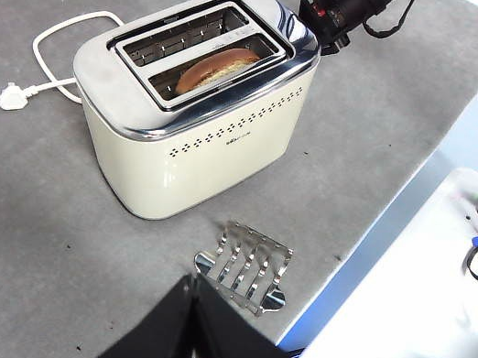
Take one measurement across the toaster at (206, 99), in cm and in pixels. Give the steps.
Actual size ≈ 21.6 cm
Opposite edges: (168, 8), (241, 181)
Size in pixels = √((241 - 168)² + (181 - 8)²) = 188 px
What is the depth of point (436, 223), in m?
0.542
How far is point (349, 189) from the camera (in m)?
0.565
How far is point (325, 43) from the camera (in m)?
0.622
